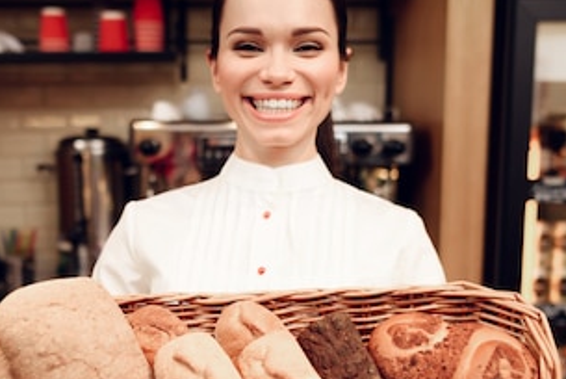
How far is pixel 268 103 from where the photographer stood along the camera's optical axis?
1.31 m

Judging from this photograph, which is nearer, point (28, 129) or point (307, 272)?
point (307, 272)

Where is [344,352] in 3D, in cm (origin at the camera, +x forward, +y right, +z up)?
(94, 7, -20)

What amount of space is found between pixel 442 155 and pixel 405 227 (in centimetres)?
99

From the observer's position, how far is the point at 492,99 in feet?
7.84

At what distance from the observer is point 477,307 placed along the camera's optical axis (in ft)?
3.48

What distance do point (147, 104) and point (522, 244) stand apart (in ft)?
4.86

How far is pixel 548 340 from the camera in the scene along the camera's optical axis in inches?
36.9

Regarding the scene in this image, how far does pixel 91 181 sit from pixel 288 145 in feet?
4.75

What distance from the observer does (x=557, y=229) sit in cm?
256

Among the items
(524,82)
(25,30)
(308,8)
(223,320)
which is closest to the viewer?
(223,320)

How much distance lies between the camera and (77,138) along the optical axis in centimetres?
268

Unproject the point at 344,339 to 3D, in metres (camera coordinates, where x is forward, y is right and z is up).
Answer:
(0.95, 0.08, -0.19)

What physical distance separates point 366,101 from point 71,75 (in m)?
1.14

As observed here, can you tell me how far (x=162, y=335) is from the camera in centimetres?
96

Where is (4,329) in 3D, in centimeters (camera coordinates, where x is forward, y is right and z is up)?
(85, -32, -16)

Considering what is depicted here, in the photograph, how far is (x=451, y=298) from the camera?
1069 mm

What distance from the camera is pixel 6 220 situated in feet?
9.75

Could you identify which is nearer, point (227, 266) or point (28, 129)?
point (227, 266)

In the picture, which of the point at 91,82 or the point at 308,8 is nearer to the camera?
the point at 308,8

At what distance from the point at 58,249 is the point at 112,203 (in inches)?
16.0

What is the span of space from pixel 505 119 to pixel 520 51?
194mm

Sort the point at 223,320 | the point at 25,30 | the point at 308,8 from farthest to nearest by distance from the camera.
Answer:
the point at 25,30 → the point at 308,8 → the point at 223,320
